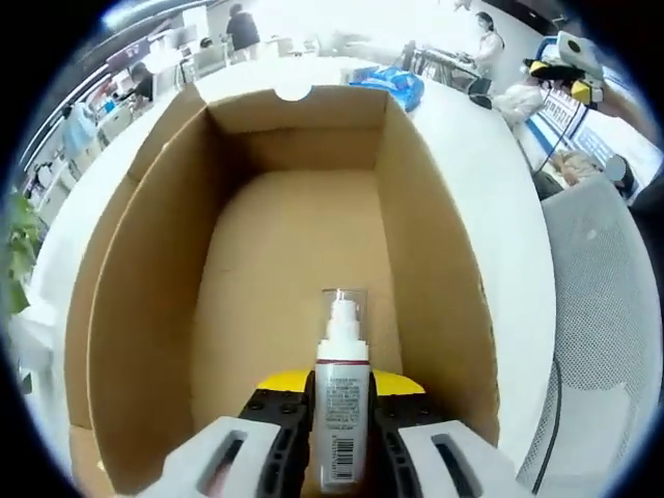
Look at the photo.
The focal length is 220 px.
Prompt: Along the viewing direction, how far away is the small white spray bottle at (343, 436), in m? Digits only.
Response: 0.080

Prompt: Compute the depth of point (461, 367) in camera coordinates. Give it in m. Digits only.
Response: 0.070

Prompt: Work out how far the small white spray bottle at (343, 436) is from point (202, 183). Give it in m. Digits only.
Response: 0.203

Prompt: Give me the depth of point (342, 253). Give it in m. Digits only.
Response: 0.166

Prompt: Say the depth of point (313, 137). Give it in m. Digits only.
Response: 0.164

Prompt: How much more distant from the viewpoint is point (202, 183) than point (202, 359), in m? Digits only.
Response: 0.023

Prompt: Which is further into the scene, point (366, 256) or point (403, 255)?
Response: point (366, 256)

